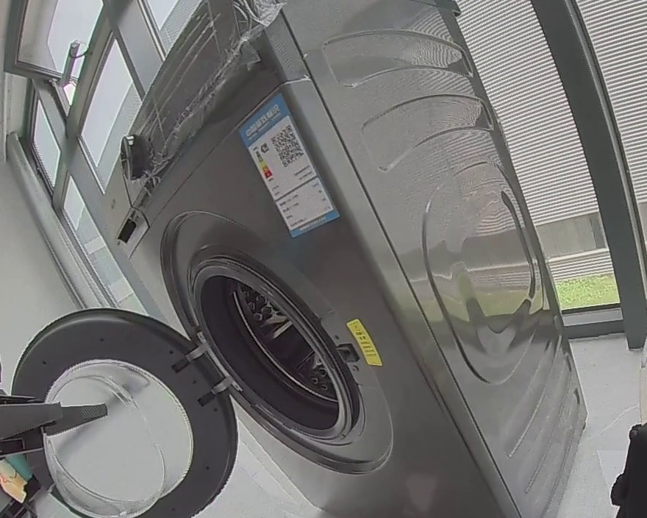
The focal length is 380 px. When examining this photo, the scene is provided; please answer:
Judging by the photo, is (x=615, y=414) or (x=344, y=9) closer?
(x=344, y=9)

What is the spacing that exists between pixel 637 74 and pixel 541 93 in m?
0.217

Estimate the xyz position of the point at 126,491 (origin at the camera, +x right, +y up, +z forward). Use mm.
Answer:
(-417, -422, 660)

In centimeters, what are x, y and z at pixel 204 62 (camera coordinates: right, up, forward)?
(-11.1, 17.4, 34.1)

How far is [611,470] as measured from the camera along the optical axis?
1.567 ft

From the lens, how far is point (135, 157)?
496 millimetres

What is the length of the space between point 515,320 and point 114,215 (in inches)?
26.49

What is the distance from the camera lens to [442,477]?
40.0cm

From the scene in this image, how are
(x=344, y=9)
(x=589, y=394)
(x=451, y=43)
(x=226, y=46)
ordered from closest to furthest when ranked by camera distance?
(x=226, y=46) < (x=344, y=9) < (x=451, y=43) < (x=589, y=394)

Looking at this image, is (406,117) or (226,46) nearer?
(226,46)

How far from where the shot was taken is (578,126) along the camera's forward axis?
66.8cm

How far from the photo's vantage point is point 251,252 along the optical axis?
17.74 inches

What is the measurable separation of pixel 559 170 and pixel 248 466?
4.277 feet

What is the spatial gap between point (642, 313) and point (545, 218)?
34.5 cm

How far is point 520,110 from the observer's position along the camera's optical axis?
0.809m

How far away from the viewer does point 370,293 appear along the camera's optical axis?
1.092ft

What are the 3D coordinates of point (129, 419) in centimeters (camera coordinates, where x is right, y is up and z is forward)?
(-36.7, -26.7, 65.1)

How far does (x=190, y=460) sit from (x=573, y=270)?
40.19 inches

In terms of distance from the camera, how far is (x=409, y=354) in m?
0.335

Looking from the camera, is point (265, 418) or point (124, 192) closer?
point (124, 192)

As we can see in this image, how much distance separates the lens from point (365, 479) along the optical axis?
21.54 inches

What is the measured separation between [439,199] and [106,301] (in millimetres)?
4051

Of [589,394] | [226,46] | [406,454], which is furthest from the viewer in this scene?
[589,394]
